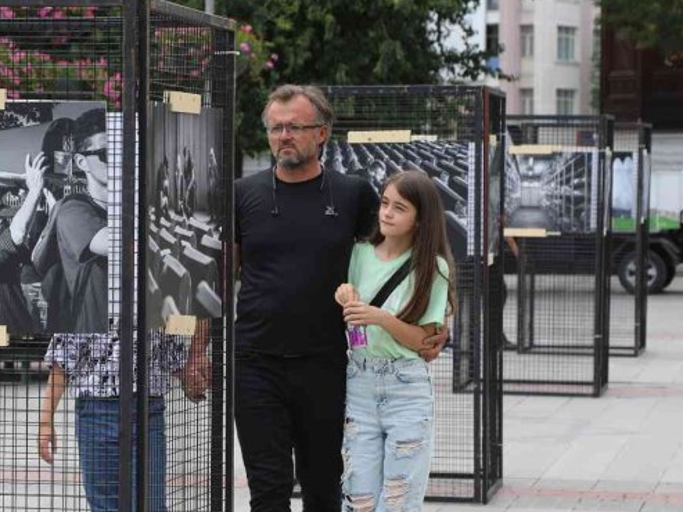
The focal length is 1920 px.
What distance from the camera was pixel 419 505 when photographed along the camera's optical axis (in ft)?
21.0

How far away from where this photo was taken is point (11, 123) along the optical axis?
4462 mm

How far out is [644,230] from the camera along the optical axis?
58.8 ft

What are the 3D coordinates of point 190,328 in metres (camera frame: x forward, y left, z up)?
(4.95, 0.39, -0.19)

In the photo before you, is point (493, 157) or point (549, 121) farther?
point (549, 121)

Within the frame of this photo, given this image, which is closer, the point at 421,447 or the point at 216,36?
the point at 216,36

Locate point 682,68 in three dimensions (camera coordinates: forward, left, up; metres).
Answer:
(39.63, -6.95, 3.83)

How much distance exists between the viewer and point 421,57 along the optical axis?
2518 cm

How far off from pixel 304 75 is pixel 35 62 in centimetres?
1939

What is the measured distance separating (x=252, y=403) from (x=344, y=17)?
60.9 feet

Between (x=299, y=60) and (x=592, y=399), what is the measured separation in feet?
33.7

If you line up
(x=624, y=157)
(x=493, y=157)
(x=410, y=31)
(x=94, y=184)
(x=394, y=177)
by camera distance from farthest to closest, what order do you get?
(x=410, y=31), (x=624, y=157), (x=493, y=157), (x=394, y=177), (x=94, y=184)

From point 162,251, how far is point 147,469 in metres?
0.54

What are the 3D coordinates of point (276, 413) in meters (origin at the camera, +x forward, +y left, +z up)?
(6.22, 0.21, -0.51)

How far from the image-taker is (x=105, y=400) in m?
5.38

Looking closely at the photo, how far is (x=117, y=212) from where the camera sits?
4482mm

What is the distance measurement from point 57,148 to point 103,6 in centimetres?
38

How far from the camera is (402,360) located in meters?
6.25

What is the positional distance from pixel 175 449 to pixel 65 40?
122 centimetres

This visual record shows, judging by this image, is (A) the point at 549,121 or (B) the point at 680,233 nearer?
(A) the point at 549,121

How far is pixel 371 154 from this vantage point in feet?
30.6

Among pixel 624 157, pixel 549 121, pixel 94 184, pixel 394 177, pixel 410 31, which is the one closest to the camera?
pixel 94 184

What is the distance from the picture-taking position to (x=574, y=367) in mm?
16081
